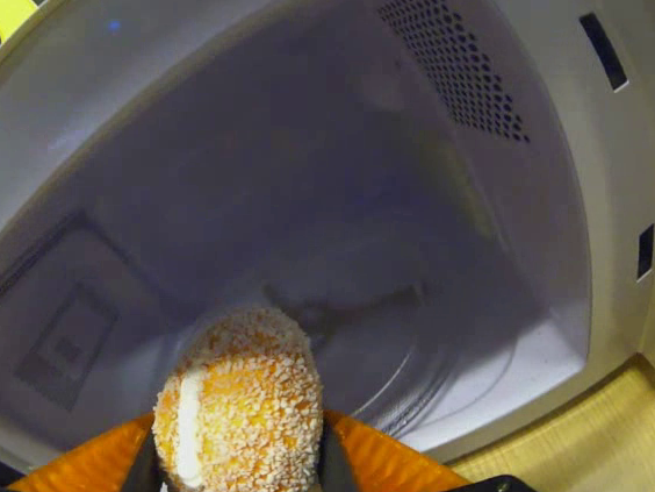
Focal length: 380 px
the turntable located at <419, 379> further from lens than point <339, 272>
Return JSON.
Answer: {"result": false}
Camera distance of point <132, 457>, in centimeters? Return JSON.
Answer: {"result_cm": 8.6}
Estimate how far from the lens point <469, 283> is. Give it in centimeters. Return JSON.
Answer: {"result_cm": 20.6}
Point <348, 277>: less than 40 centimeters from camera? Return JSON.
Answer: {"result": true}
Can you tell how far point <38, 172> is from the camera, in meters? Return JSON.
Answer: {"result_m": 0.056}
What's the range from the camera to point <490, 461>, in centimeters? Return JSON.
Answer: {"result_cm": 14.9}
